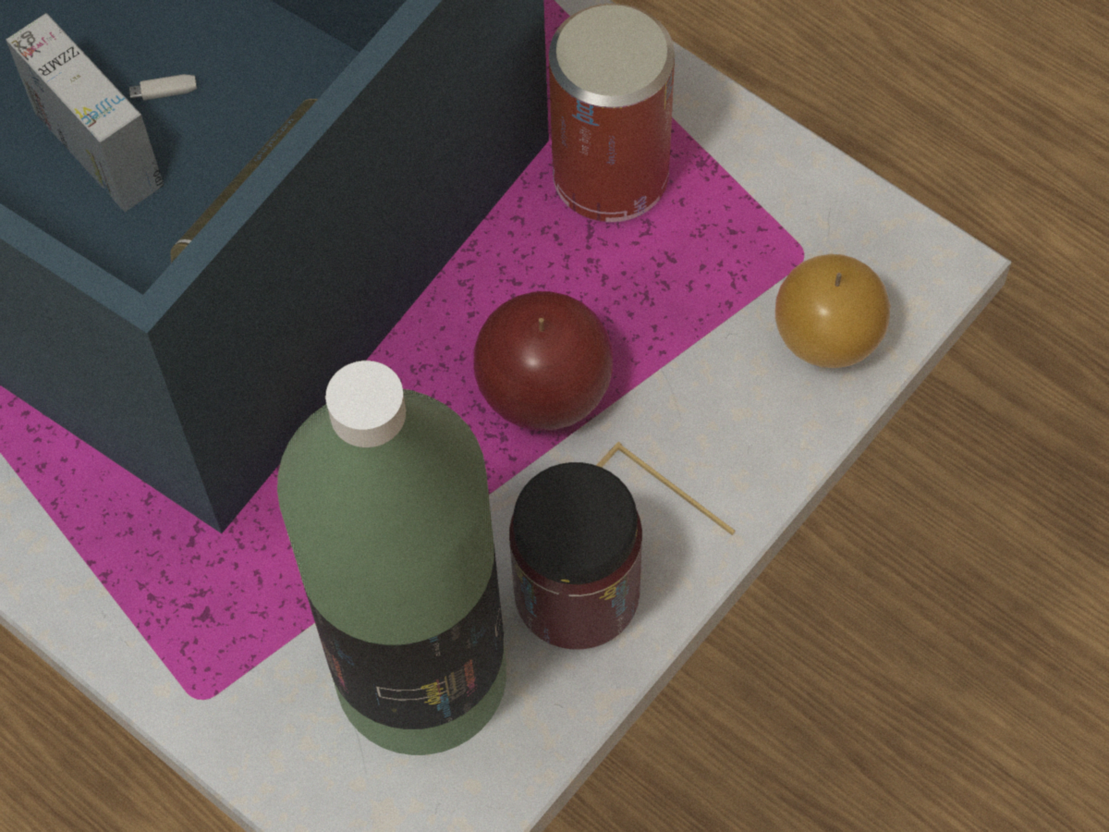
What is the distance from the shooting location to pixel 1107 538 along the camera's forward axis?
2104 mm

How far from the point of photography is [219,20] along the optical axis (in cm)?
133.8

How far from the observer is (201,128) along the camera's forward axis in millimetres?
1303

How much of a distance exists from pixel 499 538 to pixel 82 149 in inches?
12.86

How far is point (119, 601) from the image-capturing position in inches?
46.28

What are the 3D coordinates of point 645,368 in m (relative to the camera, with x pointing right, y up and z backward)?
(0.050, 0.026, -1.231)

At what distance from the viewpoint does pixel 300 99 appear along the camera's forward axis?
1.31 m

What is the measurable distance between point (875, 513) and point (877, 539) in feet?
0.09

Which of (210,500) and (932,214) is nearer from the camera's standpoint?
(210,500)

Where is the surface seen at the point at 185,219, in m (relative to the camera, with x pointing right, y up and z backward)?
(-0.209, 0.111, -1.276)

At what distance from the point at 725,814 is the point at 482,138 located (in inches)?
37.31

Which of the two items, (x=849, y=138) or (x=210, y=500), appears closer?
(x=210, y=500)

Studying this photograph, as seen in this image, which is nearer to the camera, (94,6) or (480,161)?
(480,161)

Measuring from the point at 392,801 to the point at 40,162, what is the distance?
1.425ft

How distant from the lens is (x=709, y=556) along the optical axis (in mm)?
1181

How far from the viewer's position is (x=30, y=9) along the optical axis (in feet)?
4.41

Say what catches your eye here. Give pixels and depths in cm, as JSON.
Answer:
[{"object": "jar", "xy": [576, 556], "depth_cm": 107.5}, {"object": "box", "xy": [86, 112], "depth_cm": 122.2}]

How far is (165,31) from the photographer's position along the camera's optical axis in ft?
4.38
